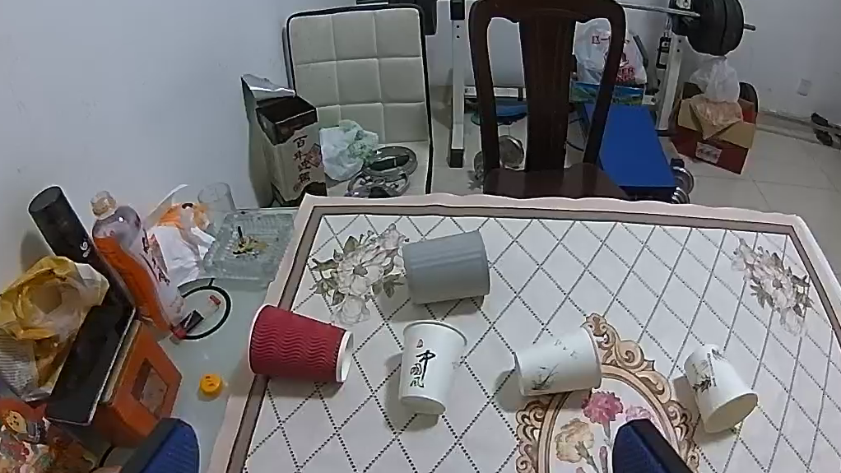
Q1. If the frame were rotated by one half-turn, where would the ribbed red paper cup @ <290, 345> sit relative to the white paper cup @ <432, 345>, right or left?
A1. Right.

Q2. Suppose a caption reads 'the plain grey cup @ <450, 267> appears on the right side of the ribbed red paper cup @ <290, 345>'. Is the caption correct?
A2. Yes.

